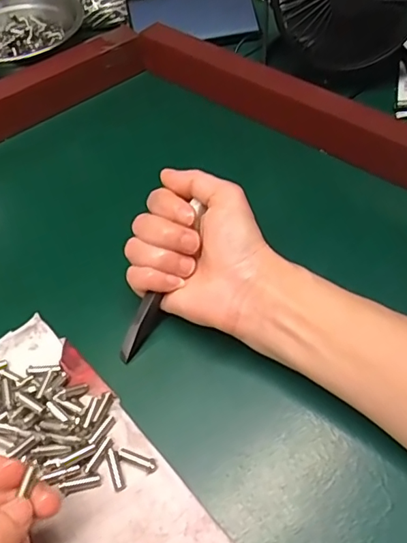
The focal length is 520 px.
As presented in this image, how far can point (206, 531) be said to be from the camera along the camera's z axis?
25.6cm

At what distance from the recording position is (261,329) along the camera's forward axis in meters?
0.290

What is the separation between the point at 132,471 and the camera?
27.6cm

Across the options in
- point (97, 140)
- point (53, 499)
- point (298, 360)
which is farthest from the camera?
point (97, 140)

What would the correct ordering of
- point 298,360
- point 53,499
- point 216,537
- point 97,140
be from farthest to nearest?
point 97,140 → point 298,360 → point 216,537 → point 53,499

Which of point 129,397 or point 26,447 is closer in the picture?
point 26,447

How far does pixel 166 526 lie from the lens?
26.0 cm

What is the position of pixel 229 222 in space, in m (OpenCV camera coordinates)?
(0.015, -0.029, 0.297)

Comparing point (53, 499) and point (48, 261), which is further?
point (48, 261)

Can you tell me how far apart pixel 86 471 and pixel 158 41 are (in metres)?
0.367

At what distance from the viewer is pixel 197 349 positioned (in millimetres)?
313

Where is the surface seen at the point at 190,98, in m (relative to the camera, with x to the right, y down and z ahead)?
(-0.013, -0.169, 0.501)

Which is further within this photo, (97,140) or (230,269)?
(97,140)

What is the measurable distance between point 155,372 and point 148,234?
82 mm

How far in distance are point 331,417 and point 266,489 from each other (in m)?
0.053

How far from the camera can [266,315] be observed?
0.945 feet

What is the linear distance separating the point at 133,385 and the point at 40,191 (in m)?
0.358

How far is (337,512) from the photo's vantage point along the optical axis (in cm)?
26.4

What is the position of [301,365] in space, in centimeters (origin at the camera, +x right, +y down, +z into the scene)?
(5.4, 5.2, 28.5)

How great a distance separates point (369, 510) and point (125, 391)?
14.4 centimetres

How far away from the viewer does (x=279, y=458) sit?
0.281 metres

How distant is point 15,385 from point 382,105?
0.377 metres

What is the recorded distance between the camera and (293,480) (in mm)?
274
